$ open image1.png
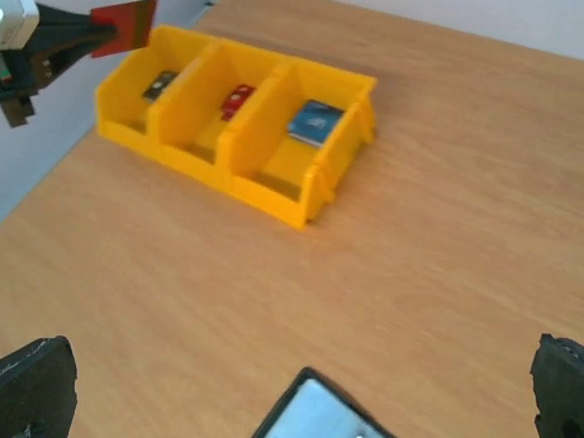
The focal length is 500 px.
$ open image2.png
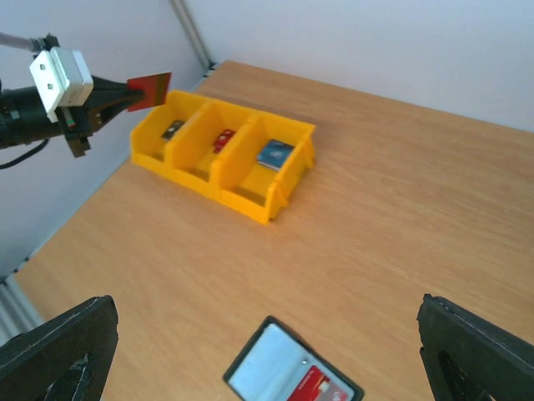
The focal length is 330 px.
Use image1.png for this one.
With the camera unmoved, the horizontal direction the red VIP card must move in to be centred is right.
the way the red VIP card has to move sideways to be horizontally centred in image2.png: right.
